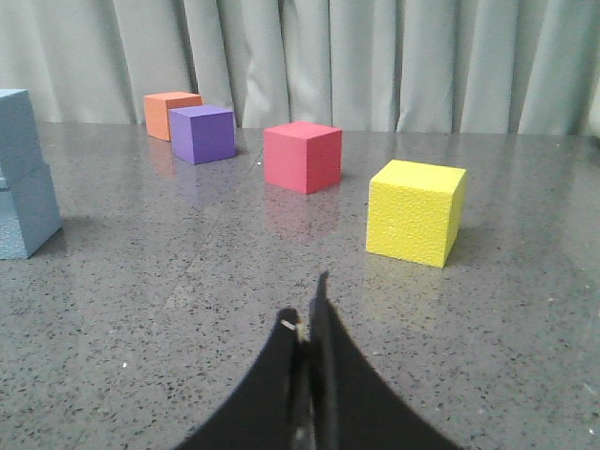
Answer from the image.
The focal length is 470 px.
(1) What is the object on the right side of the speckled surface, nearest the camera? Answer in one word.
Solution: Cube
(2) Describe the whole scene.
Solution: Several colored blocks sit spread out on a dark, speckled countertop, with a pale pleated curtain or panel behind them. The dark tips of a gripper reach in from the bottom of the picture.
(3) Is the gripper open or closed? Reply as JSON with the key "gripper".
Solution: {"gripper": "closed"}
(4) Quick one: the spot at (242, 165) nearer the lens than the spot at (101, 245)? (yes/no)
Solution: No
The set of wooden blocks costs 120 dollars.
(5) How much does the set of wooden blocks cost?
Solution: 120 dollars
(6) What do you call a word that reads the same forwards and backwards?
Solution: A word that reads the same in both directions is called a palindrome.
